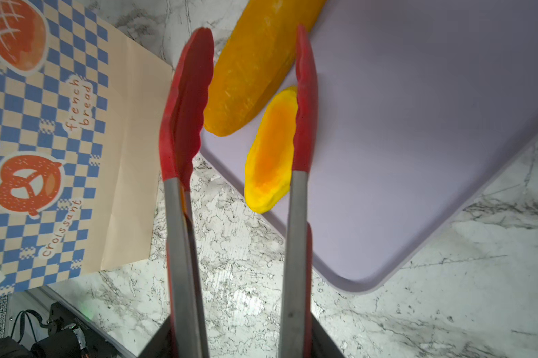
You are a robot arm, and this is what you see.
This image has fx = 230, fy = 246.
Question: If a level laser beam moves downward across the image from its top, which of the small oval bun at pixel (273, 154) or the long loaf at pixel (254, 69) does it cross first?
A) the long loaf
B) the small oval bun
Answer: A)

Question: To centre the tray at pixel (419, 140) by trimming the frame, which side should I trim, right or left?
A) left
B) right
Answer: A)

